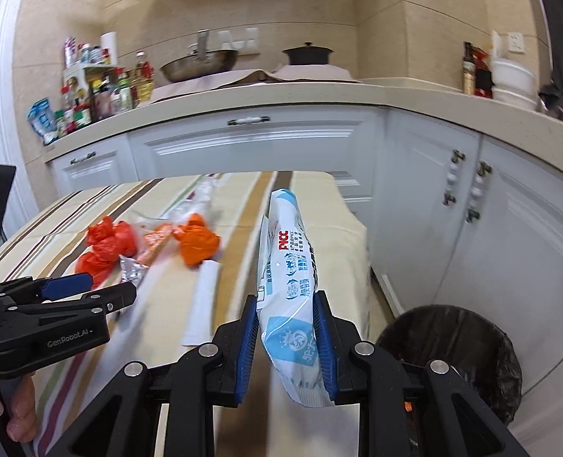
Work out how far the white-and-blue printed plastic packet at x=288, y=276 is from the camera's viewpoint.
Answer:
11.6 cm
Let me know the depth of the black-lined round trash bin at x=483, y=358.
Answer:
28.9 cm
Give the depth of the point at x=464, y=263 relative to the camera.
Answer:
40.8 cm
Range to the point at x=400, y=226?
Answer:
69.4 cm
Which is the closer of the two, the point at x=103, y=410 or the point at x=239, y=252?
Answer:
The point at x=103, y=410
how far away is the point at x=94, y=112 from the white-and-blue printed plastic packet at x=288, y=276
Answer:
97.0 cm
